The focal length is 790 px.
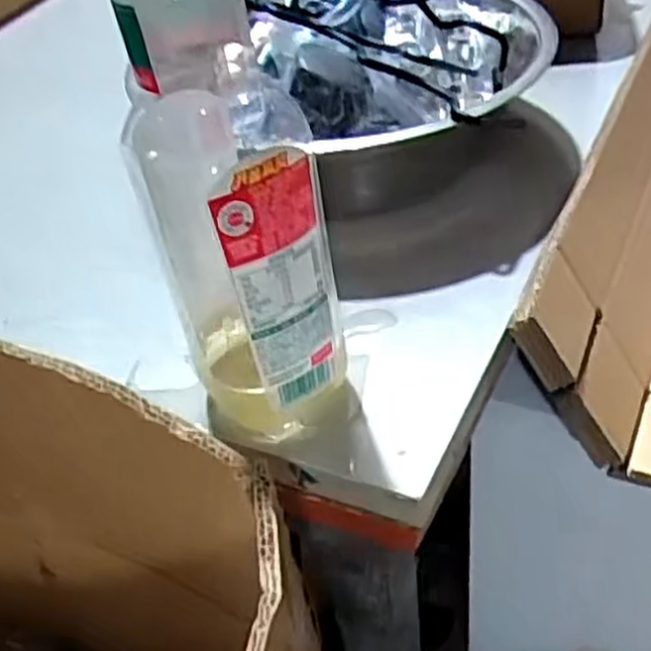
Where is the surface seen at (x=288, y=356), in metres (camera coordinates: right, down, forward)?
(-0.014, 0.013, 0.322)

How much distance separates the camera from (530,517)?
0.515 metres

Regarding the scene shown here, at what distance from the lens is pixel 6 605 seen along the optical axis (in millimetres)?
533

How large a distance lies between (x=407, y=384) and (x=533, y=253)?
96 mm

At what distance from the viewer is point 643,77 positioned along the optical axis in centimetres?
53.4

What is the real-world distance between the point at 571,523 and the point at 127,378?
0.980 ft

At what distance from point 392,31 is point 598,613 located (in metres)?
0.414

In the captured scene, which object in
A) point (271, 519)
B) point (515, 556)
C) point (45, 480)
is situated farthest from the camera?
point (515, 556)

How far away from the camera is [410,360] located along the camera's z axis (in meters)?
0.409

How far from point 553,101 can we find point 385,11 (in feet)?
0.524

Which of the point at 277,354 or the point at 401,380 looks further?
the point at 401,380

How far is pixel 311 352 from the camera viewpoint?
12.94 inches

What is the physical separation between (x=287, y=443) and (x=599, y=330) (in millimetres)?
184

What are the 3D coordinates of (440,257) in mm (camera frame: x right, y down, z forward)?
(65, -38, 448)

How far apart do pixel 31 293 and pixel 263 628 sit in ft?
0.974

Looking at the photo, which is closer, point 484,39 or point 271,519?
point 271,519

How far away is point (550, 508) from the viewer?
1.659 feet

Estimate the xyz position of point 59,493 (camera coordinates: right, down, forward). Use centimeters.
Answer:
(-15.4, 9.9, 46.3)

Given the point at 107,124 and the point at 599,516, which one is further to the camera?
the point at 599,516

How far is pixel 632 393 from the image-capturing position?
427mm

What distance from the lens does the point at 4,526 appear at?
48.9 centimetres

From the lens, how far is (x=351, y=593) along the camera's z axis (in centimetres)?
40.9

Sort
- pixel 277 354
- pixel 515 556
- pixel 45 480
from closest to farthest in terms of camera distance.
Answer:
pixel 277 354
pixel 45 480
pixel 515 556
